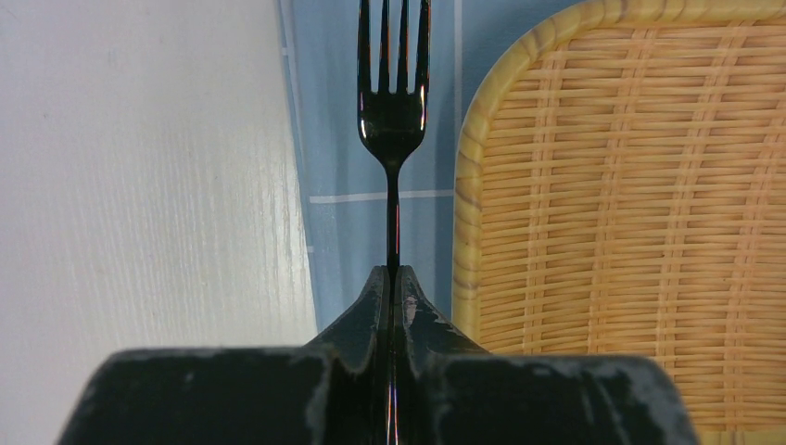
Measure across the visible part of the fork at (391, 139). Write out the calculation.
Real size ≈ 2.1 cm
Edge pixels: (360, 138), (421, 140)
Size in pixels = sqrt((421 - 360)^2 + (140 - 138)^2) = 61 px
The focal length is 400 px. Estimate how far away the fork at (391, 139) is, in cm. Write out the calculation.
Distance from the camera = focal length * real size / size in pixels = 400 * 2.1 / 61 = 13.8 cm
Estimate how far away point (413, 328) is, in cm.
8.6
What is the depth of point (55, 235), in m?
0.175
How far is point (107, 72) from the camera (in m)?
0.159
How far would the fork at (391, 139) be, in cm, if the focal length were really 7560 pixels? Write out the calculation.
Distance from the camera = focal length * real size / size in pixels = 7560 * 2.1 / 61 = 260.3 cm
